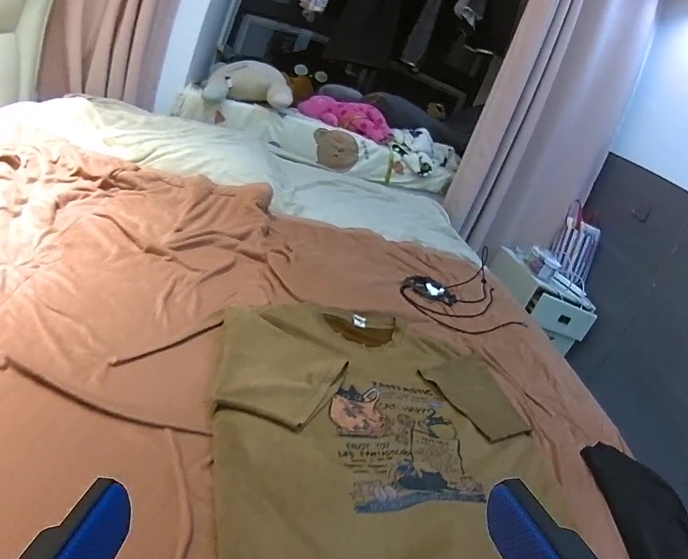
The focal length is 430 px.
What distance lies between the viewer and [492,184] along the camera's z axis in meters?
1.774

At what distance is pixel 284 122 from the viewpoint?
1.657 meters

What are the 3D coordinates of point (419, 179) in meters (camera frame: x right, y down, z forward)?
(0.333, -0.445, 1.851)

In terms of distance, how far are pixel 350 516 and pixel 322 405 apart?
0.169 metres

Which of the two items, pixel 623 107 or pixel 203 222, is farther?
pixel 623 107

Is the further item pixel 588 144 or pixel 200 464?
pixel 588 144

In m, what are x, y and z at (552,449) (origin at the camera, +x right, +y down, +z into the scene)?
(0.374, 0.279, 0.646)

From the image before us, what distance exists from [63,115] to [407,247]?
1.054m

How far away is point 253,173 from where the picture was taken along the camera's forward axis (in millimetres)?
1138

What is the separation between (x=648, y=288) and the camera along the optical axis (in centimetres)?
151.7

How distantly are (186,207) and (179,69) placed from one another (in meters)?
0.944

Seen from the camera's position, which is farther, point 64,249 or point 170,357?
point 64,249

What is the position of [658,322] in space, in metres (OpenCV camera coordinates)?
(1.315, 0.111, 1.437)

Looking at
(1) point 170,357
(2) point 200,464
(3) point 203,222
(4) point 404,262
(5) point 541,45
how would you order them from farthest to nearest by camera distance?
1. (5) point 541,45
2. (4) point 404,262
3. (3) point 203,222
4. (1) point 170,357
5. (2) point 200,464

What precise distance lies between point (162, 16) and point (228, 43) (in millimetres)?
857

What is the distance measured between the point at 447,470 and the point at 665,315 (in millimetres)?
1505

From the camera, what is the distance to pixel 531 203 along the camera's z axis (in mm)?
1828

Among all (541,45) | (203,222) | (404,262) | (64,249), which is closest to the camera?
(64,249)

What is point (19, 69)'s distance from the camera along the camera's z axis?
1124 millimetres

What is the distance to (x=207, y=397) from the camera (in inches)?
19.21

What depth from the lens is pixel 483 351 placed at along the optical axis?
83.9 centimetres

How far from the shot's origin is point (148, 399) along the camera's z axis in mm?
446

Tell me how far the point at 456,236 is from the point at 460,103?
4.715 feet
